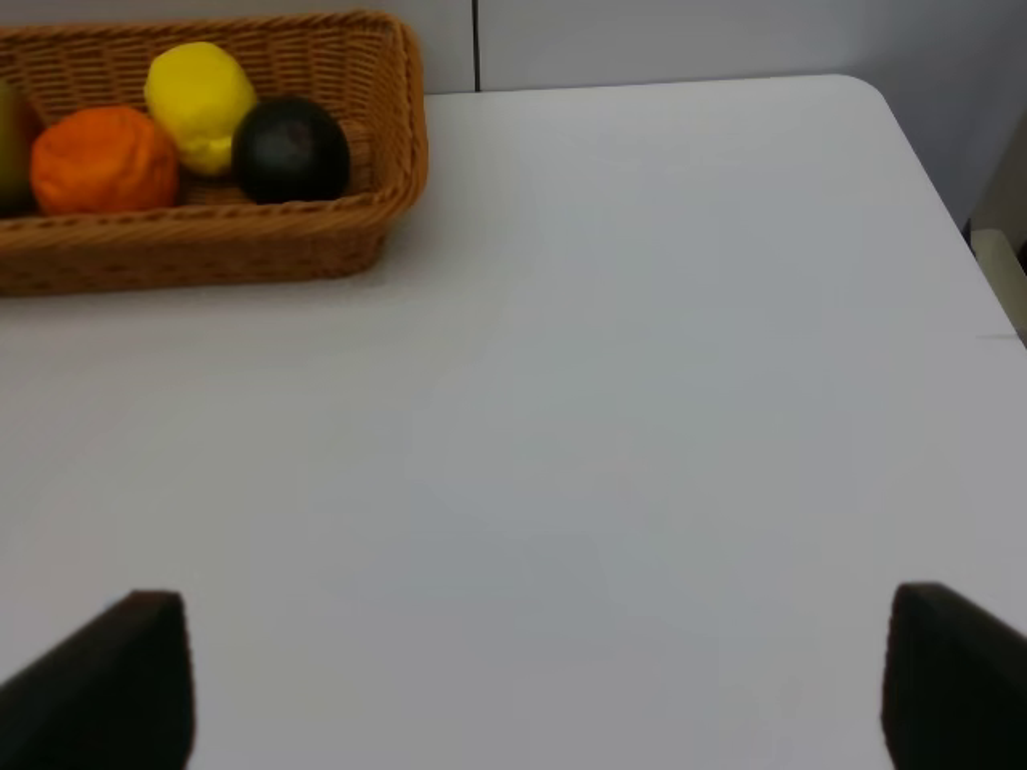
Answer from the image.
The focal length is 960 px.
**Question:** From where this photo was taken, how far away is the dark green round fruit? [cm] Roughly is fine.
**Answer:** 51 cm.

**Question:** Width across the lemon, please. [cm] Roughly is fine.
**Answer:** 6 cm.

